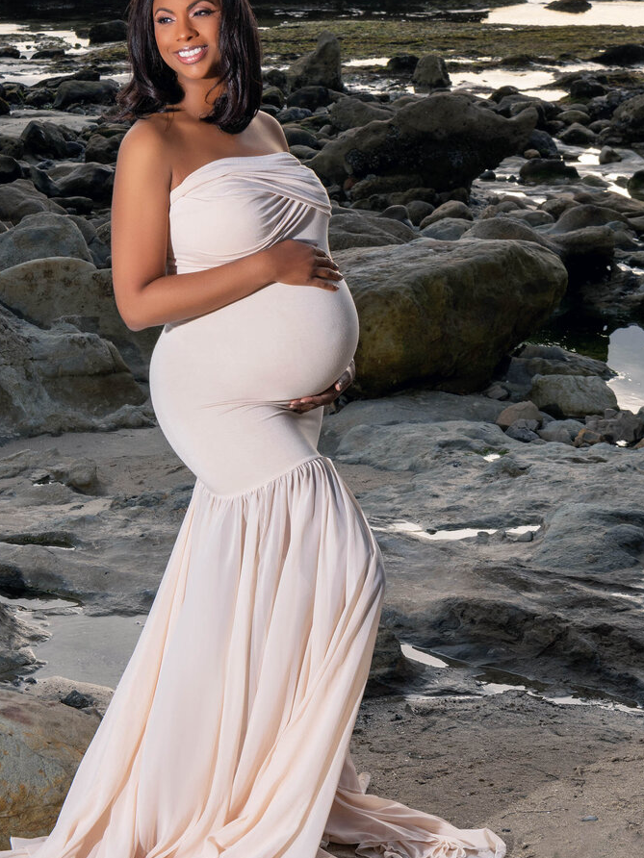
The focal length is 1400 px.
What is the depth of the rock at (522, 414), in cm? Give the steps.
Opposite edges: (494, 421), (545, 416)
Actual size ≈ 30.3 cm
Apparent size = √((545 - 494)² + (421 - 416)²) = 51 px
Depth = focal length × actual size / apparent size = 1400 × 30.3 / 51 = 831.8 cm
